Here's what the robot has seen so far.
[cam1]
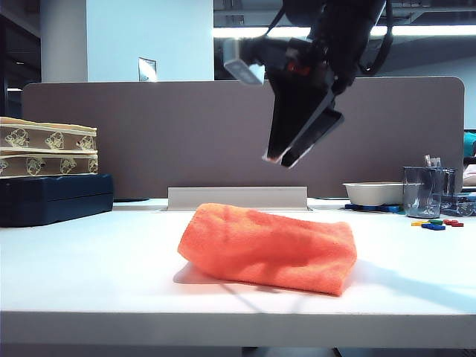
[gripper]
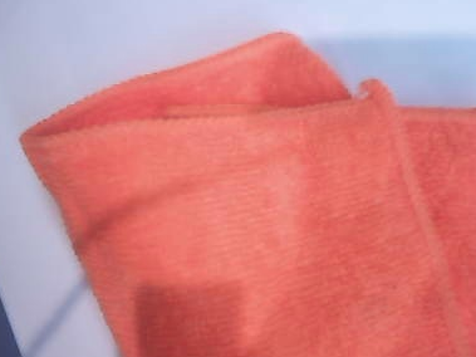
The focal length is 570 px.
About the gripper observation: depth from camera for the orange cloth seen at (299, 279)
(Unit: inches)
About 7 in.
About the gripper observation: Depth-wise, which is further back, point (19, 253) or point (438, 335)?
Probably point (19, 253).
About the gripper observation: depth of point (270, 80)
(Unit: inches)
8 in, roughly.
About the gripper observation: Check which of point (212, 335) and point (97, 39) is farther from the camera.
My answer is point (97, 39).
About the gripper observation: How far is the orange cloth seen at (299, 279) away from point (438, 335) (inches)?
It comes to 2 in.
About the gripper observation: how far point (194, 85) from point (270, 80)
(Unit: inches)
It's about 1 in.
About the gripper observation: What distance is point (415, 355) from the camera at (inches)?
Approximately 7 in.
